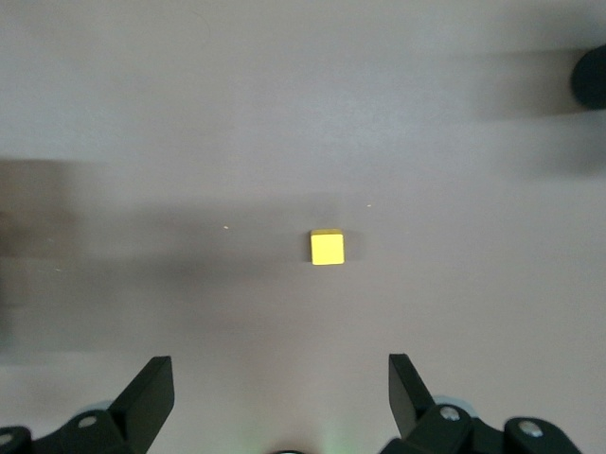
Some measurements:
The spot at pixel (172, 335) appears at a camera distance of 67.3 centimetres.
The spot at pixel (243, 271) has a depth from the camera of 64.6 centimetres.
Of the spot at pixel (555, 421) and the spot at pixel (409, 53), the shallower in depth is the spot at pixel (409, 53).
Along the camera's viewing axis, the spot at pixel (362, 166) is 60.6 centimetres out.
